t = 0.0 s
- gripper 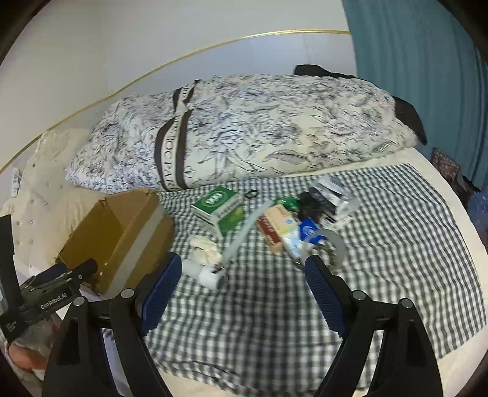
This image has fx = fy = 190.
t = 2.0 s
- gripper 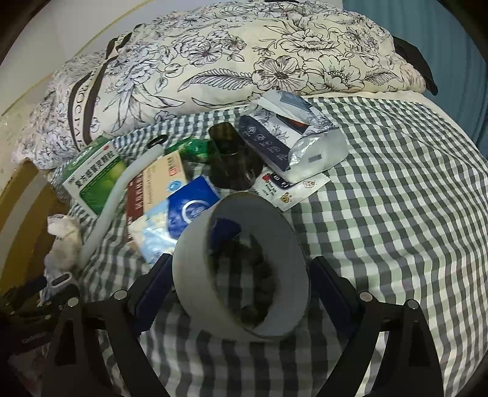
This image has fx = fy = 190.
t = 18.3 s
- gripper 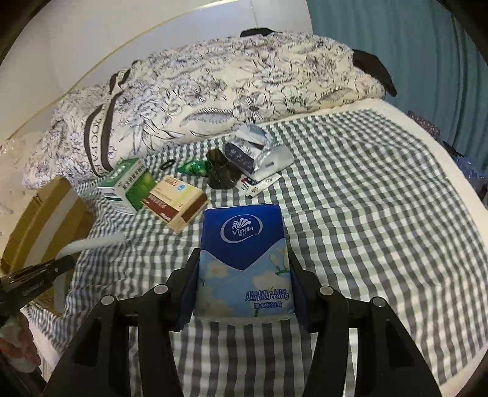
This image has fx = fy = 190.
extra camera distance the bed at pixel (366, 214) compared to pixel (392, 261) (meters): 0.050
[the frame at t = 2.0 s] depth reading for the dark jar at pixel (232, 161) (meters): 0.167
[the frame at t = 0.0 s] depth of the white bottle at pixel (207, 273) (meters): 0.327
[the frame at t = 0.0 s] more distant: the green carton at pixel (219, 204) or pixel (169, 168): pixel (169, 168)
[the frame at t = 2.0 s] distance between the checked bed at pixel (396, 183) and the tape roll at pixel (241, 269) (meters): 0.181
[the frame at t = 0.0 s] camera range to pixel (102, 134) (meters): 0.774
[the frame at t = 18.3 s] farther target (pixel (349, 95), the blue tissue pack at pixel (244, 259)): pixel (349, 95)
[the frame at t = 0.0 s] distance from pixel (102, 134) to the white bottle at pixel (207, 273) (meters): 1.001
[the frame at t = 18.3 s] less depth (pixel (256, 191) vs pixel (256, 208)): pixel (256, 208)
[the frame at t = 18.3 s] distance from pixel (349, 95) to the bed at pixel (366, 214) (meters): 0.437
